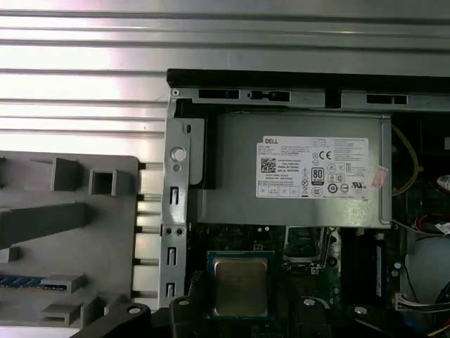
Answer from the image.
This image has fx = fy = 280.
**In the real world, how wide is the small square silver-topped cpu at (240, 276)? (Unit: millimetres) Roughly is fine. Leave out the unit.**
28

